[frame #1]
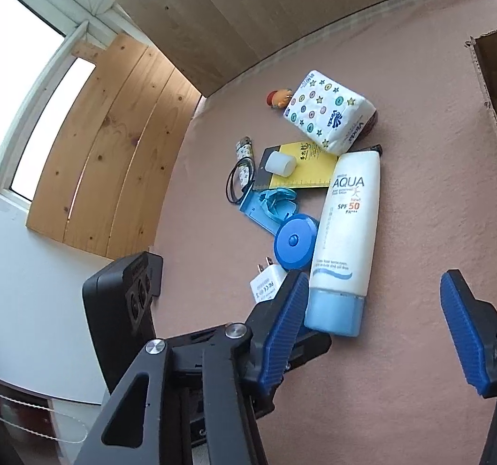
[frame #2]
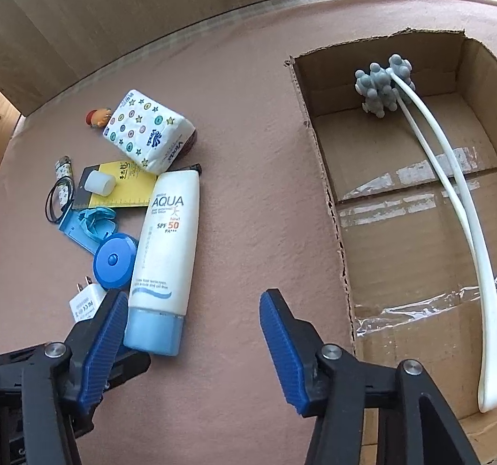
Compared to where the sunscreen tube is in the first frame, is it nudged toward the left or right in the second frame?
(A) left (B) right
(A)
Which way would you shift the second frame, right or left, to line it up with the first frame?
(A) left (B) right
(B)
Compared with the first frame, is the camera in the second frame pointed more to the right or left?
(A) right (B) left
(A)
